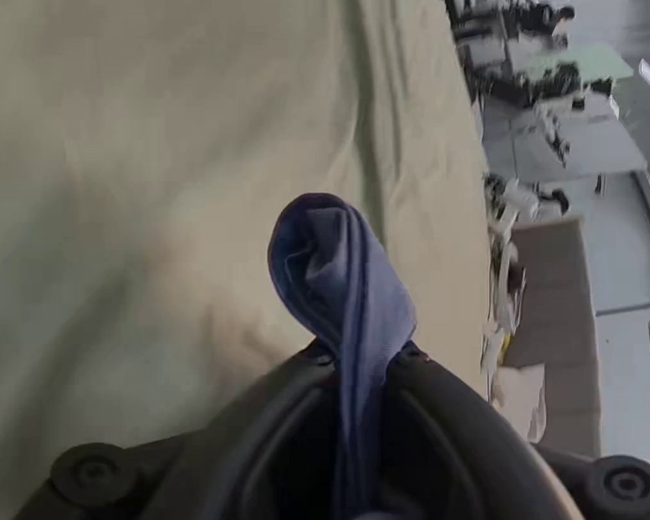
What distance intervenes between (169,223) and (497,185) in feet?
3.847

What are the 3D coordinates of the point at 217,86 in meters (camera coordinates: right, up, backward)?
(-0.049, 0.074, -0.142)

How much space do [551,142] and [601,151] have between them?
682 mm

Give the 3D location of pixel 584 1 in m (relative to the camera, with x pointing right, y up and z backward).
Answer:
(4.183, 4.000, -3.694)

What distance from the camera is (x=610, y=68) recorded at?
108.71 inches

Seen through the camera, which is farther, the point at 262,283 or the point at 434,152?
the point at 434,152

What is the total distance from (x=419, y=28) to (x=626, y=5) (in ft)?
21.741

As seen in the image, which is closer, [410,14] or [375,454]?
[375,454]

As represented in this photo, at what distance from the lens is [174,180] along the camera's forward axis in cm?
12.9

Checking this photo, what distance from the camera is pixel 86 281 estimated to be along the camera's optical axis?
0.102 meters

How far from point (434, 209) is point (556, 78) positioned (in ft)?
9.068

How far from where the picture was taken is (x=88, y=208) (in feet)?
0.333

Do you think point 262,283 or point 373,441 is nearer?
point 373,441

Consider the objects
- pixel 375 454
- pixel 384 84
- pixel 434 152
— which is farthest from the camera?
pixel 434 152

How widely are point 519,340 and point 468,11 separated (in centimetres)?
372.2

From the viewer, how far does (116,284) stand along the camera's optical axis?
0.364ft

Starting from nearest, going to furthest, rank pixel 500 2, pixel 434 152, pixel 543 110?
pixel 434 152, pixel 543 110, pixel 500 2

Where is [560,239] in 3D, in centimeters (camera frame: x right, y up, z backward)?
(94.8, 4.4, -126.1)

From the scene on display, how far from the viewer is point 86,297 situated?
0.334ft

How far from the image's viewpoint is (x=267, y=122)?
17.2 cm

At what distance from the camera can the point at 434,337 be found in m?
0.430

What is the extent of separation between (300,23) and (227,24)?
68 millimetres

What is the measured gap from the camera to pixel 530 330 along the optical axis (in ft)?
3.730
